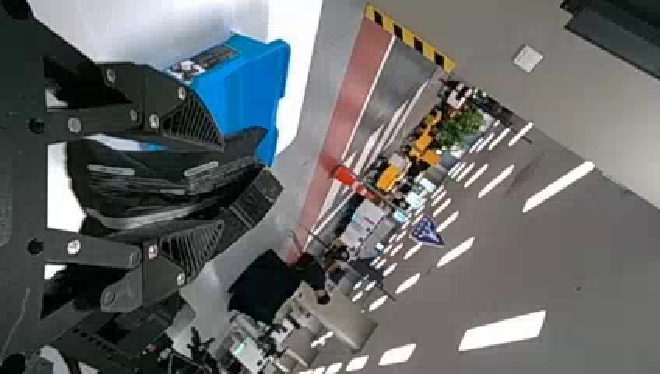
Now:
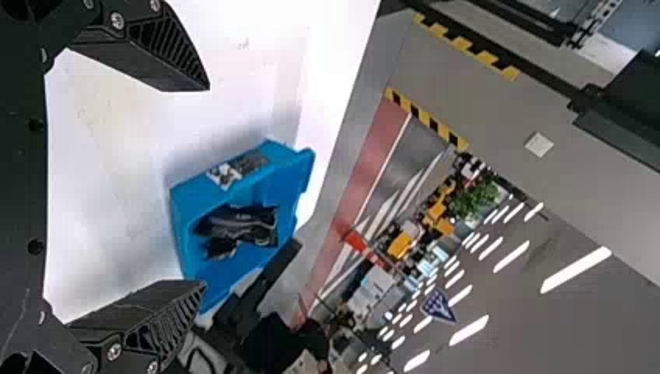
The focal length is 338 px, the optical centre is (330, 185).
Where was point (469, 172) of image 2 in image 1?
[455, 100]
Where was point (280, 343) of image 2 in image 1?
[278, 277]
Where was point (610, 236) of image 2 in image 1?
[594, 148]
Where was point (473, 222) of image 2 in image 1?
[459, 151]
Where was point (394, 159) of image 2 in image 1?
[377, 91]
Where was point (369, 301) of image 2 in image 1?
[361, 234]
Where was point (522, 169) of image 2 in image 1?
[509, 86]
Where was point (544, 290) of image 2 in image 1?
[526, 209]
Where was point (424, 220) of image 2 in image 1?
[411, 152]
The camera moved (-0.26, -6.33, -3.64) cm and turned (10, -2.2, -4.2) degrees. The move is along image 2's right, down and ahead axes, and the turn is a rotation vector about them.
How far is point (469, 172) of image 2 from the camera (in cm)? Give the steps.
Match in image 1: (455, 100)
Lens distortion: small
Corrected for the turn = (455, 100) rotated by (-10, 2.2, 4.2) degrees = (470, 169)
Disparity in y = 169 − 172 = -3 px, too small to triangulate
Depth ≈ 936.7 cm
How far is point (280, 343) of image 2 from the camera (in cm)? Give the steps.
Match in image 1: (278, 277)
Lens distortion: small
Corrected for the turn = (278, 277) rotated by (-10, 2.2, 4.2) degrees = (279, 339)
Disparity in y = 339 − 343 = -4 px, too small to triangulate
Depth ≈ 428.0 cm
